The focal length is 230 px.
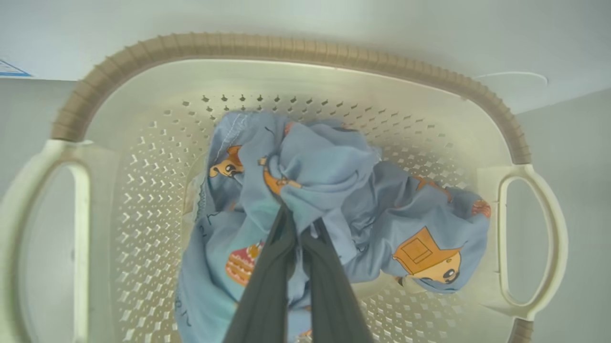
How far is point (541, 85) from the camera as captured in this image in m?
0.19

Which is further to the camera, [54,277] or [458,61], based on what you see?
[54,277]

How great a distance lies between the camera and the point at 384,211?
0.19 m

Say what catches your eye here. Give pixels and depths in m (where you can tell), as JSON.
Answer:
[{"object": "basket", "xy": [287, 47], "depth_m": 0.130}, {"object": "clothes", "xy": [325, 167]}]

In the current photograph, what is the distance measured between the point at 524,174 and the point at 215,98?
0.22 meters

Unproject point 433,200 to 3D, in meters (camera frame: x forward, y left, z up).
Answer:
(0.174, -0.095, -0.026)

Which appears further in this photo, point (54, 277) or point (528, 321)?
point (54, 277)

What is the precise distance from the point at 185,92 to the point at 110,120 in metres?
0.04

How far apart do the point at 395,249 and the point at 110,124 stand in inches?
7.71

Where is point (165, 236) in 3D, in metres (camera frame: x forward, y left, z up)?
(0.175, 0.105, -0.054)

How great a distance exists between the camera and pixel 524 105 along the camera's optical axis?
0.25 m

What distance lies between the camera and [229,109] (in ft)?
0.54

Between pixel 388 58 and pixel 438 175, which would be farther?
pixel 438 175

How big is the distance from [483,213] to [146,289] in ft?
0.77

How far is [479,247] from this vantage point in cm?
15.3

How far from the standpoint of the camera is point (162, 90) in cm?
13.0

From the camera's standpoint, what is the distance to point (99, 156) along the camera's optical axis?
11.5 cm

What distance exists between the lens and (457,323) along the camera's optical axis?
19.5 cm
